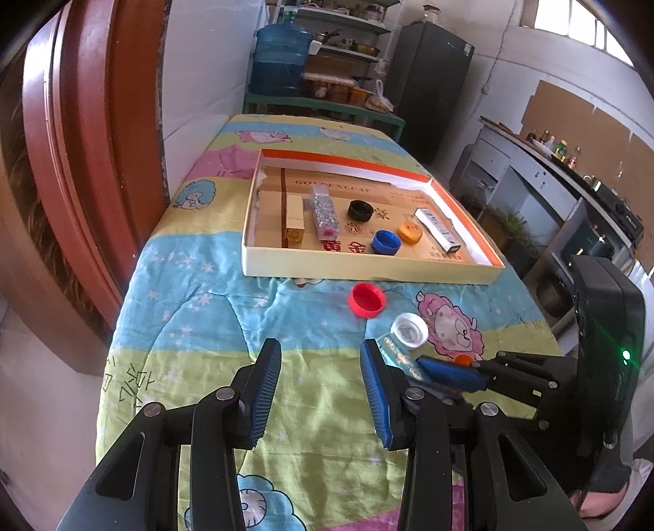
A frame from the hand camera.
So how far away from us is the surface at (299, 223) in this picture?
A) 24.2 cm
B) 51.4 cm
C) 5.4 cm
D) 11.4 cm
A
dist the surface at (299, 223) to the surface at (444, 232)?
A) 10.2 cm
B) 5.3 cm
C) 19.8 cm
C
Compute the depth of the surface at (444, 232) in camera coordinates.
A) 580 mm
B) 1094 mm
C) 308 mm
C
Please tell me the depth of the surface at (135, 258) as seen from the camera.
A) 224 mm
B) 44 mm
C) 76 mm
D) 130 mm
A
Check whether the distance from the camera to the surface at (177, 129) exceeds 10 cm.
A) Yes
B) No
A
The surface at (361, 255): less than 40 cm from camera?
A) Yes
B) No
A
